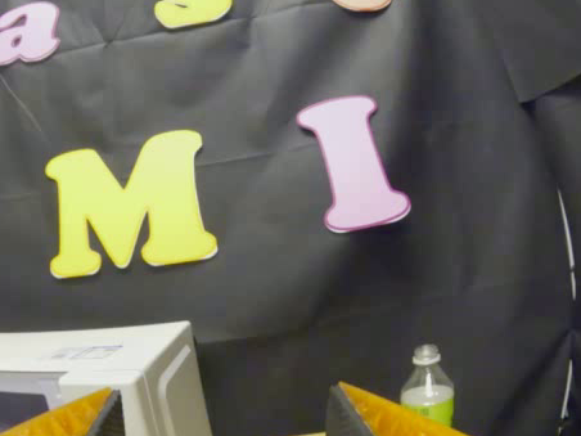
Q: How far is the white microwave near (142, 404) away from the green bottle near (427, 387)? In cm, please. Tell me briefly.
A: Somewhere around 31.2cm.
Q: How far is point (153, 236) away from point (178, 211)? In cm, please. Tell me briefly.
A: Somewhere around 7.7cm.
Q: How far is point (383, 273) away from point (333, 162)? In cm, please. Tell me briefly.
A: Somewhere around 26.7cm.
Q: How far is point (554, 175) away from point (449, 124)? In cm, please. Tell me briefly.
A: Somewhere around 26.8cm.
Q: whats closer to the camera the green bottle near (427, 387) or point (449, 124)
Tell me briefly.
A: The green bottle near (427, 387) is closer to the camera.
